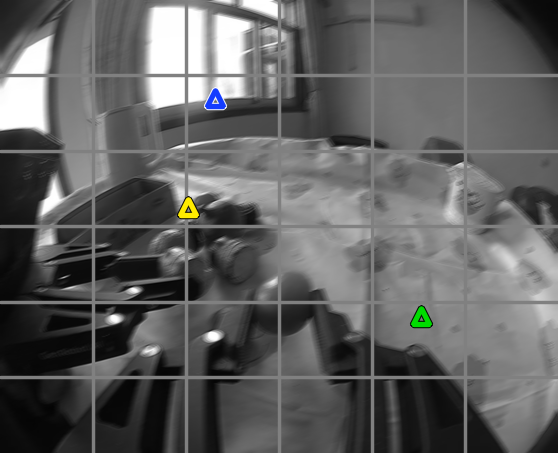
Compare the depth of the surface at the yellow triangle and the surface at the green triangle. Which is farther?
The surface at the yellow triangle.
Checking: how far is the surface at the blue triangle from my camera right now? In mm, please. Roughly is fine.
~1276 millimeters.
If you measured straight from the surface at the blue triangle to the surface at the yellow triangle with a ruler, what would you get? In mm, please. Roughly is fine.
~1436 millimeters.
